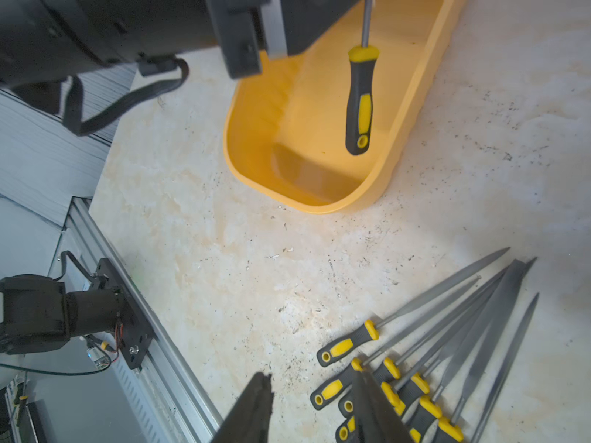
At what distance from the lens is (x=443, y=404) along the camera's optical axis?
17.9 centimetres

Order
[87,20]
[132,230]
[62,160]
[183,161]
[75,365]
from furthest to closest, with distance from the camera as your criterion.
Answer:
[62,160] > [75,365] > [132,230] > [183,161] > [87,20]

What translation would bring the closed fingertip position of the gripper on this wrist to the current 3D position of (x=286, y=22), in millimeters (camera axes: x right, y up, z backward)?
(-11, 123, -3)

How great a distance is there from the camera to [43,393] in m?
0.584

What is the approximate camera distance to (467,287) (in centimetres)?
17.9

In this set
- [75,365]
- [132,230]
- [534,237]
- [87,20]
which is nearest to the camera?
[87,20]

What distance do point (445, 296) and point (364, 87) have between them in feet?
0.512

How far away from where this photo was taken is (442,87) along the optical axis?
8.07 inches

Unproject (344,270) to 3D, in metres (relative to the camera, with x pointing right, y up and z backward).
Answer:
(0.047, -0.045, -0.235)

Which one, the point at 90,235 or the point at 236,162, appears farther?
the point at 90,235

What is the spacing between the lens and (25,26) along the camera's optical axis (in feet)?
0.326

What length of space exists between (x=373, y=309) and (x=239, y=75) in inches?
7.70

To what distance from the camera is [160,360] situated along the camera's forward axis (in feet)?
1.223

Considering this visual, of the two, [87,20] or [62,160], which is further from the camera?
[62,160]

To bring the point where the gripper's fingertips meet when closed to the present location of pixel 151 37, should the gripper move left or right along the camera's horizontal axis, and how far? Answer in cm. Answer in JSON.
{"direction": "left", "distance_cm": 6.5}

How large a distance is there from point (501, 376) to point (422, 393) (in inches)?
2.18

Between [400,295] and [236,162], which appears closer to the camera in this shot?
[400,295]

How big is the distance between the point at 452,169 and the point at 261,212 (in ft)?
0.655

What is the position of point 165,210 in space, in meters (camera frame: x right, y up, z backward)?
(-0.205, 0.015, -0.414)

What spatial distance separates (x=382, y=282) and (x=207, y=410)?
10.61 inches

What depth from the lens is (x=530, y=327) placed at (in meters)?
0.156

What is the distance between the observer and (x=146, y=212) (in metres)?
0.444

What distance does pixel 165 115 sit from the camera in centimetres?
44.7

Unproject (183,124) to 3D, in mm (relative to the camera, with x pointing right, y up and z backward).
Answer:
(-176, 143, -415)

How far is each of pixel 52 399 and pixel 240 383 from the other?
55.3 cm

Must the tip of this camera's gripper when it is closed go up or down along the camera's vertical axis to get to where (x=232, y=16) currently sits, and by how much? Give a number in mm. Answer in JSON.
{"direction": "up", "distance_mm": 117}

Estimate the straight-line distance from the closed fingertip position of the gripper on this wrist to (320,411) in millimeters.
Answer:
184
